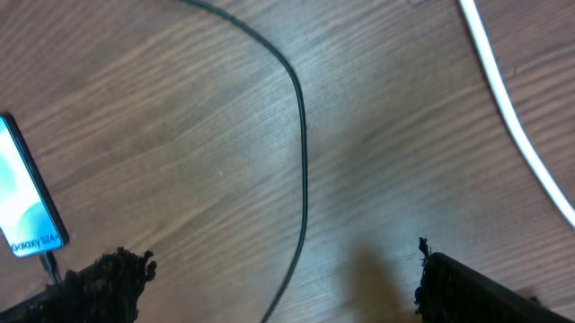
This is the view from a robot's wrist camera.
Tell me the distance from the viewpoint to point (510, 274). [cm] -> I'd estimate 26.5 centimetres.
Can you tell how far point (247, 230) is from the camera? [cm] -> It's roughly 29.7 centimetres from the lens.
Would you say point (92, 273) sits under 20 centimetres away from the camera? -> yes
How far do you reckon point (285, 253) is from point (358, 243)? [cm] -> 7.4 centimetres or so.
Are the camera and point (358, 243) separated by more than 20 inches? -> no
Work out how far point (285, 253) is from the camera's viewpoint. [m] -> Estimated at 0.296 metres.
